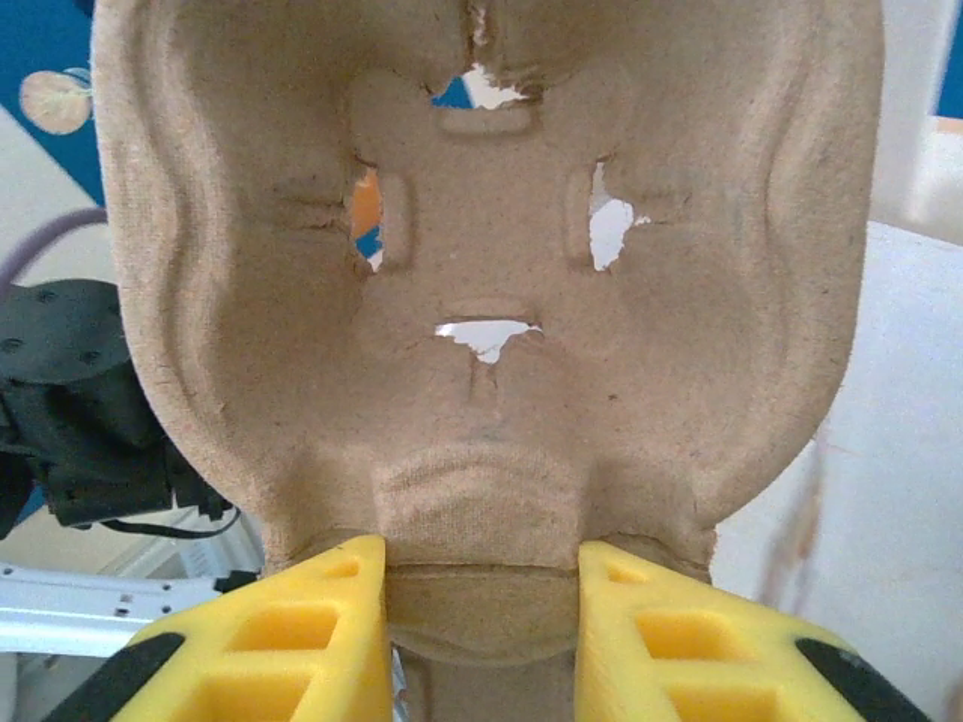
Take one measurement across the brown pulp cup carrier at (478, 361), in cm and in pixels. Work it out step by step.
True size ≈ 10.2 cm
Edges: (136, 361), (846, 361)
Apparent size = 846 − 136 = 710 px
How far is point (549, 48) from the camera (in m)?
0.105
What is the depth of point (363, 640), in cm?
6.3
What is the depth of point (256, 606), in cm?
7.0
